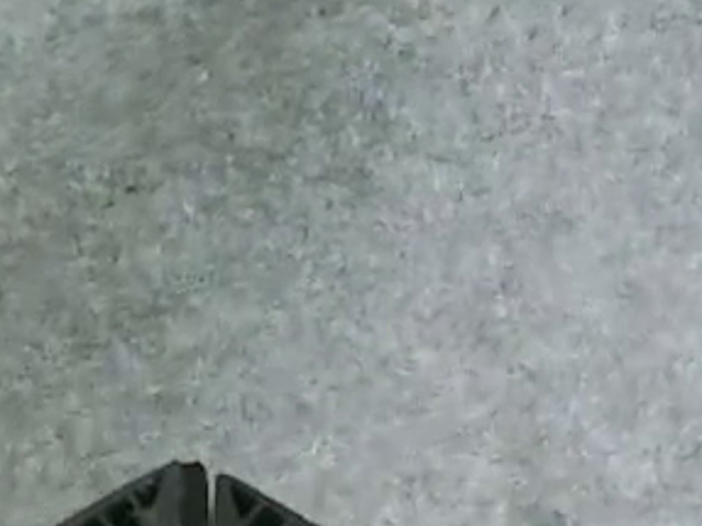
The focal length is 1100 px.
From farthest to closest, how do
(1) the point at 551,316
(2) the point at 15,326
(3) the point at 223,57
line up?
(1) the point at 551,316, (3) the point at 223,57, (2) the point at 15,326

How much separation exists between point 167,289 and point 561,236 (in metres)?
0.139

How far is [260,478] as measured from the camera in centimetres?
32.6

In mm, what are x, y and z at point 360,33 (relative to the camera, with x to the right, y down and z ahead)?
(3, -73, 355)

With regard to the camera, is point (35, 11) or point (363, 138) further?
point (363, 138)

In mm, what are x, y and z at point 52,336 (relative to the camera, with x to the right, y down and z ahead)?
(-84, 21, 305)

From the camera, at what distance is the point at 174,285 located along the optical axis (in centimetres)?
32.2

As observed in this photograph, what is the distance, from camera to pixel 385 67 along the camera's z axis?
1.173 feet

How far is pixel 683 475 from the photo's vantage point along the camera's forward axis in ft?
1.279

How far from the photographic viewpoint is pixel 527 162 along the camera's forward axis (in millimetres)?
376

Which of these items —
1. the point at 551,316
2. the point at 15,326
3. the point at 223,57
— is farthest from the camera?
the point at 551,316

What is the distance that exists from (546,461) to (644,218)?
9.3 cm

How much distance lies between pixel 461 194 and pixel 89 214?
0.122 meters

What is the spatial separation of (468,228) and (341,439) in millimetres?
82

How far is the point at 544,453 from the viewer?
0.368 metres

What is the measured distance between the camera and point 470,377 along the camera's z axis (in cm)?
35.9

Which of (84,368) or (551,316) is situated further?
(551,316)

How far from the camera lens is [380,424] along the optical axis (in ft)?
1.128

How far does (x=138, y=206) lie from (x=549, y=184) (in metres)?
0.142

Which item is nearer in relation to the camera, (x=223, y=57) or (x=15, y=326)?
(x=15, y=326)

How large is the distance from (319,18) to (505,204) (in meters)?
0.086

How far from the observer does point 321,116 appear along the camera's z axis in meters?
0.347

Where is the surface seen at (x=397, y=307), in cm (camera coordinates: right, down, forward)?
(1.5, 1.4, 35.1)
